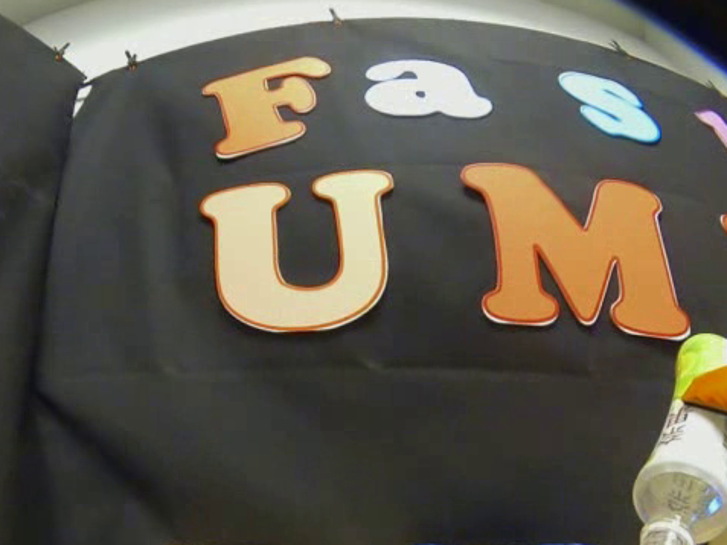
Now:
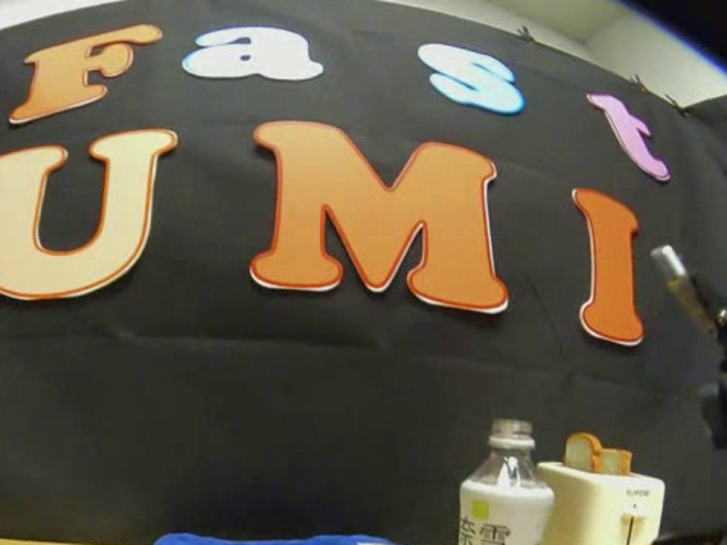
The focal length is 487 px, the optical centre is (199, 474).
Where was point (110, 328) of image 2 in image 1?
[359, 359]
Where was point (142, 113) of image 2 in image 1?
[347, 151]
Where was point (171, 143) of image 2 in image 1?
[388, 184]
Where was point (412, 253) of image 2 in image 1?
[611, 288]
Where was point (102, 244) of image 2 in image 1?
[345, 281]
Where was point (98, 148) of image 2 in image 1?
[320, 187]
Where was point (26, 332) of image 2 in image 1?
[276, 362]
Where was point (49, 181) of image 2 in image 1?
[278, 219]
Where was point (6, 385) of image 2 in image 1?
[266, 410]
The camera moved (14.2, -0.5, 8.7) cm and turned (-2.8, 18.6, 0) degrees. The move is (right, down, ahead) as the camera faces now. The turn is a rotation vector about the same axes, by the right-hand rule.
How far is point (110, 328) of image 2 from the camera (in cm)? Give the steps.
Same point in image 1: (359, 359)
Lens distortion: too large to triangulate
Estimated depth ≈ 64.4 cm
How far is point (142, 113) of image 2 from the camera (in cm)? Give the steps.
Same point in image 1: (347, 151)
Lens distortion: too large to triangulate
Estimated depth ≈ 58.1 cm
